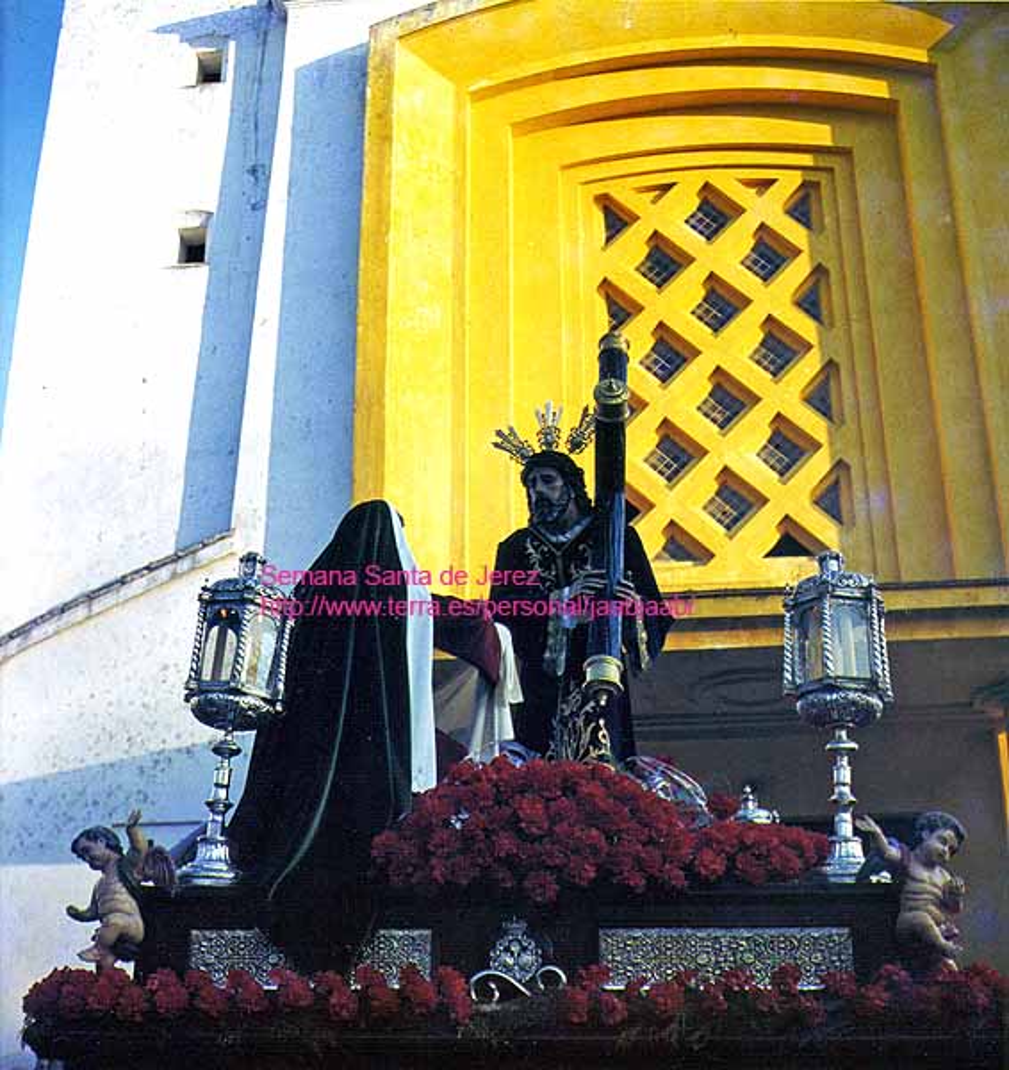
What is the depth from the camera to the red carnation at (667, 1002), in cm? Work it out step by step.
Edges: (667, 981), (667, 1020)
Actual size across the line of sight ≈ 12.2 cm
Size in pixels = 1020 − 981 = 39 px
Focal length ≈ 1570 px
Depth = focal length × actual size ÷ size in pixels = 1570 × 12.2 ÷ 39 = 491.1 cm
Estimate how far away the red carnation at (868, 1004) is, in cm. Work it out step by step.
Edges: (870, 984), (870, 1023)
Actual size across the line of sight ≈ 12.3 cm
Size in pixels = 1023 − 984 = 39 px
Depth = focal length × actual size ÷ size in pixels = 1570 × 12.3 ÷ 39 = 495.2 cm
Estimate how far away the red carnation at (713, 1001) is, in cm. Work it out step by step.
Edges: (713, 984), (713, 1018)
Actual size across the line of sight ≈ 10.7 cm
Size in pixels = 1018 − 984 = 34 px
Depth = focal length × actual size ÷ size in pixels = 1570 × 10.7 ÷ 34 = 494.1 cm
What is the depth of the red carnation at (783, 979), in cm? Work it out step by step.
Edges: (769, 979), (800, 979)
Actual size across the line of sight ≈ 9.9 cm
Size in pixels = 800 − 769 = 31 px
Depth = focal length × actual size ÷ size in pixels = 1570 × 9.9 ÷ 31 = 501.4 cm
